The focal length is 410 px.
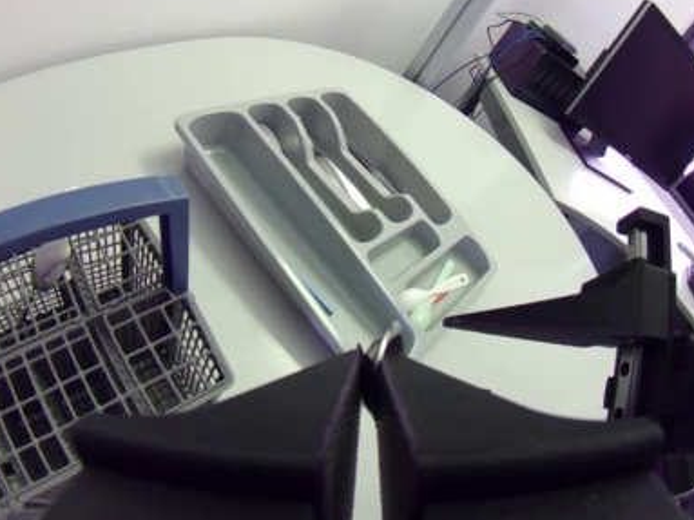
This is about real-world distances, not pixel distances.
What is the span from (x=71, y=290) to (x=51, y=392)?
0.062m

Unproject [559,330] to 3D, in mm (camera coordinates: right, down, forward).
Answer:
(77, 26, 134)

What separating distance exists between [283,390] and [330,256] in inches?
14.79

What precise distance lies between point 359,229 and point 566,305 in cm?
35.8

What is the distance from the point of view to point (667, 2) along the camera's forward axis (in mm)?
1218

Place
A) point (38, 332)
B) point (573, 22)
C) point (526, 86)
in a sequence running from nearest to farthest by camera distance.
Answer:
point (38, 332)
point (526, 86)
point (573, 22)

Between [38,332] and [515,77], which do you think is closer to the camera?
[38,332]

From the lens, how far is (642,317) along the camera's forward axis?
0.401ft

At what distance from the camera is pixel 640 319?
0.122 m

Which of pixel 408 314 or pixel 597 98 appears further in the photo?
pixel 597 98

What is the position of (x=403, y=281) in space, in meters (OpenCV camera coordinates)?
(0.060, 0.023, 0.434)

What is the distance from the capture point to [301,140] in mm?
500

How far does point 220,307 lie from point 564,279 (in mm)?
589

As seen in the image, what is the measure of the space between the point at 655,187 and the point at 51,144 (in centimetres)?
215.6

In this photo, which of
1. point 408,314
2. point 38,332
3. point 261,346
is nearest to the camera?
point 38,332

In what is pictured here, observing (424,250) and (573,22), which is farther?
(573,22)

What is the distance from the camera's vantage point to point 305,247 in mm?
457

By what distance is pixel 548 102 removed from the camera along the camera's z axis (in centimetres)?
118.7

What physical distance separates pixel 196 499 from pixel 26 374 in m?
0.206

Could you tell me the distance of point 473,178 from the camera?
725mm

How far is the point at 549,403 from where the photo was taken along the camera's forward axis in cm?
48.0

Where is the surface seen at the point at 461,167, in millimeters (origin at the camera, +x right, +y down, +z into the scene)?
(210, -171, 724)

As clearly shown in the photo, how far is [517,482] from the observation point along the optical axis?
38 mm
